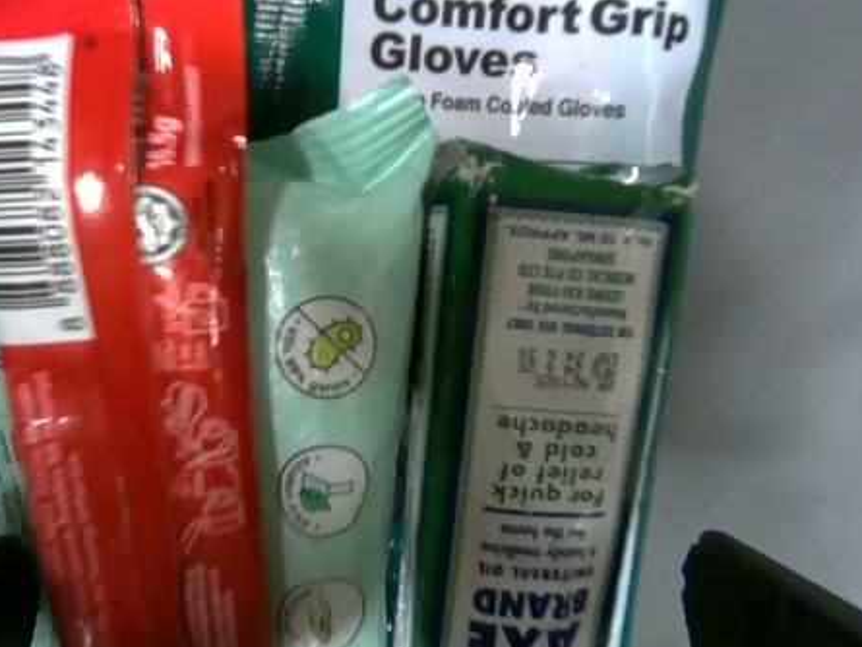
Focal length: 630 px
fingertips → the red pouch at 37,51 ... 8 centimetres
